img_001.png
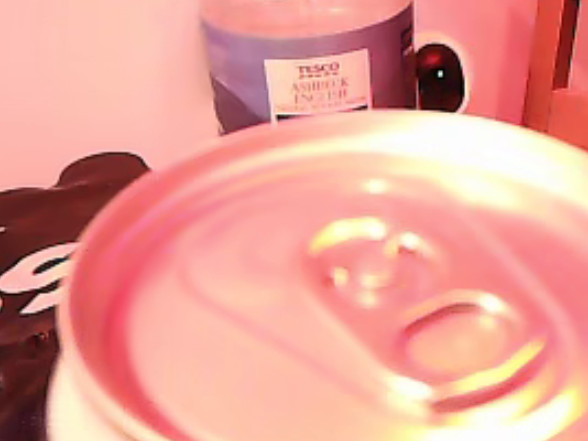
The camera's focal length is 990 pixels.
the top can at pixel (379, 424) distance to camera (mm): 72
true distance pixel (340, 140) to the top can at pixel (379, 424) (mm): 38
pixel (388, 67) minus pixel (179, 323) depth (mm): 621
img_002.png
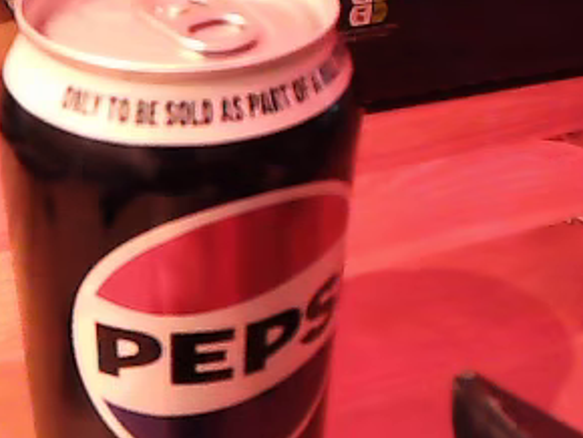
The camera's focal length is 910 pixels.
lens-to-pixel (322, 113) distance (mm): 143
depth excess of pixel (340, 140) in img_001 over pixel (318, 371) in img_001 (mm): 26
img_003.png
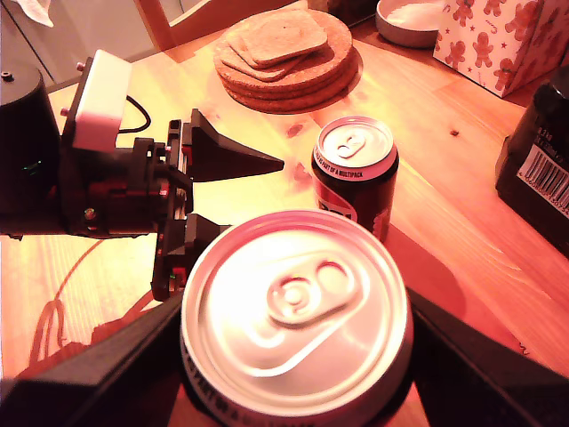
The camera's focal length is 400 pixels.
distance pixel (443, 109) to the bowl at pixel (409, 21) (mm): 179
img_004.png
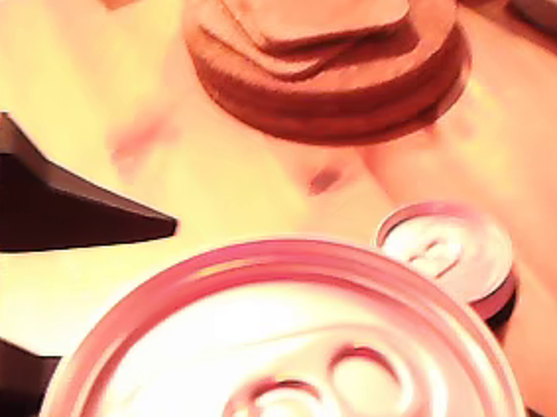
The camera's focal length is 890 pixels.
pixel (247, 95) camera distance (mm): 564
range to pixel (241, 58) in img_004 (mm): 567
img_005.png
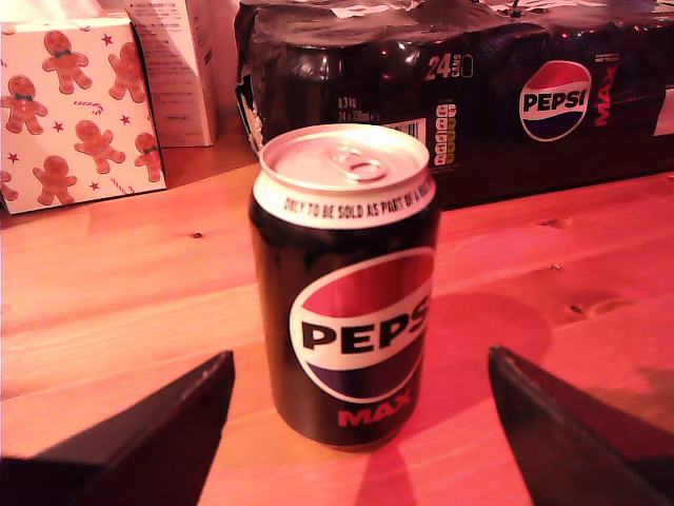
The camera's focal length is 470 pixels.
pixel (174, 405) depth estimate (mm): 98
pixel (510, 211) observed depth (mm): 358
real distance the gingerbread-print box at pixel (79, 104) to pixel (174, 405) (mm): 309
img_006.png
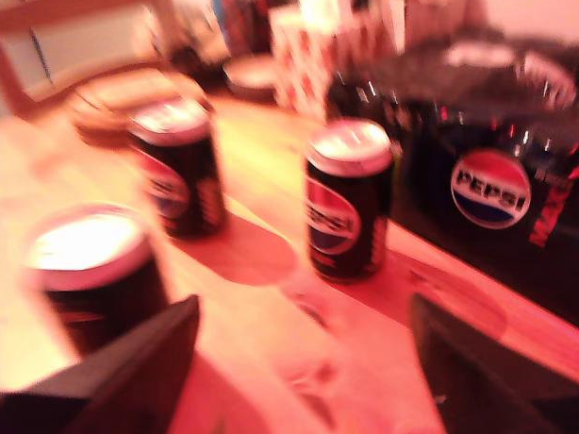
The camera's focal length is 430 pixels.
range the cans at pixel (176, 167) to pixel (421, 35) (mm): 374
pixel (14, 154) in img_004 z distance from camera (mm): 357
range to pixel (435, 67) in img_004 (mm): 579
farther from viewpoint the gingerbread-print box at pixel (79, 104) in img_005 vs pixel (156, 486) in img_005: gingerbread-print box at pixel (79, 104) in img_005
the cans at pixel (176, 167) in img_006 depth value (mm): 345
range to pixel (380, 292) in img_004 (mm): 112
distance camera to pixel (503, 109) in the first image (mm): 1068
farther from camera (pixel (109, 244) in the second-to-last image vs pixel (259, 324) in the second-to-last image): pixel (109, 244) in the second-to-last image
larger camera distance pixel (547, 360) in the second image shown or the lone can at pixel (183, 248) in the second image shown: pixel (547, 360) in the second image shown
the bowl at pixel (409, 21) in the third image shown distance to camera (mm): 569
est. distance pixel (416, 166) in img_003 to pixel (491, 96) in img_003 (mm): 146
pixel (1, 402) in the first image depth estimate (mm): 444
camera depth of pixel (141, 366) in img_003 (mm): 91
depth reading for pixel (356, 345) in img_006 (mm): 295
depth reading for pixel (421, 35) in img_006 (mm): 540
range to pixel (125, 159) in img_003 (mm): 276
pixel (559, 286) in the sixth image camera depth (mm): 292
